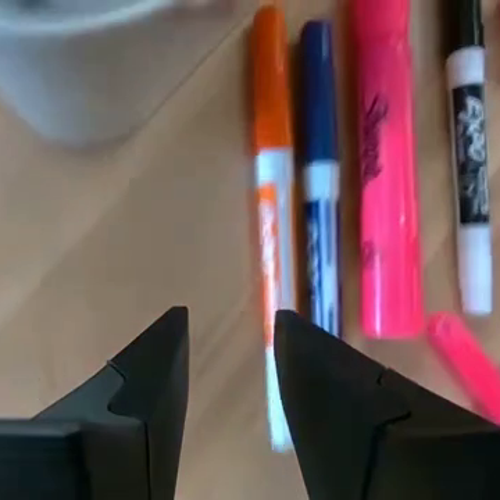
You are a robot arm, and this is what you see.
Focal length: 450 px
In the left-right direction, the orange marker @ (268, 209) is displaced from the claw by 1.1 cm right.
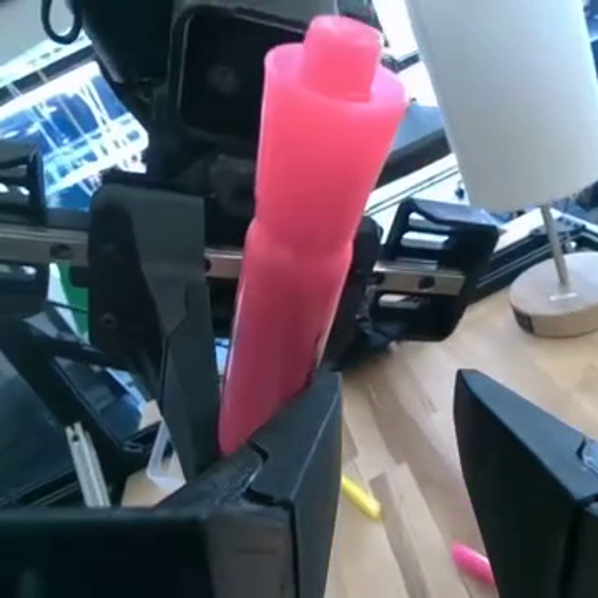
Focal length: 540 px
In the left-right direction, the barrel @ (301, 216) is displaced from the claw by 1.7 cm left.
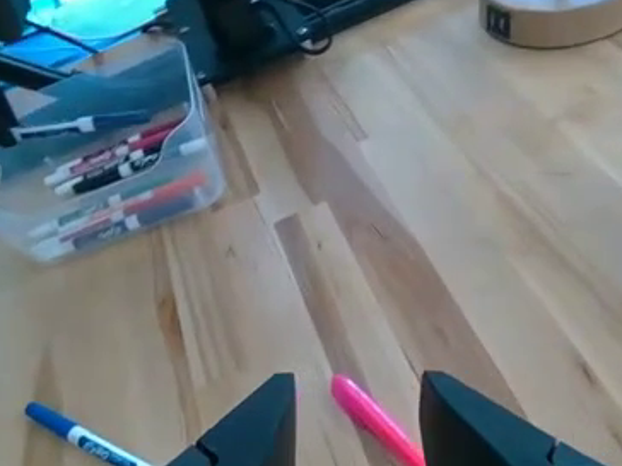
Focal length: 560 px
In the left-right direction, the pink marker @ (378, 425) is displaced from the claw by 2.6 cm right.
